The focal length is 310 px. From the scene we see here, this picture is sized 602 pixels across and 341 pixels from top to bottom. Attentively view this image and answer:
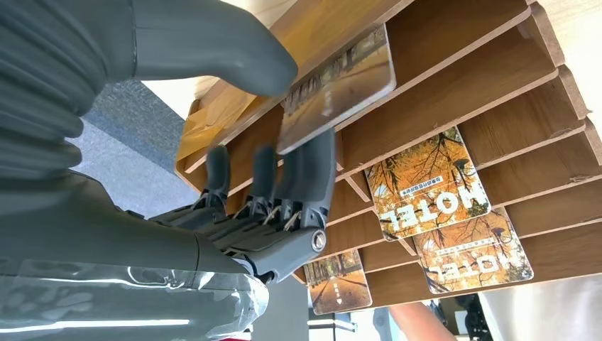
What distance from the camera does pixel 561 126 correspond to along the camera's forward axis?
137 mm

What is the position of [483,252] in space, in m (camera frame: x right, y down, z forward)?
(0.114, 0.048, 0.188)

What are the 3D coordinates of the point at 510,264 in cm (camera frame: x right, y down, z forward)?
(12.6, 5.4, 18.0)

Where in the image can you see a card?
(336, 88)

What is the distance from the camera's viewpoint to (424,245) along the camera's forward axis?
20.8 centimetres

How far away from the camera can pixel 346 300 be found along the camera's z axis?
256mm

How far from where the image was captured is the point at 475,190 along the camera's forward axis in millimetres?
155

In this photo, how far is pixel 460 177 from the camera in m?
0.159

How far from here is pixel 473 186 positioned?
15.6 cm

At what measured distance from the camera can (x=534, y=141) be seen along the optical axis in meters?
0.142

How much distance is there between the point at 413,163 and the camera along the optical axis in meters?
0.175
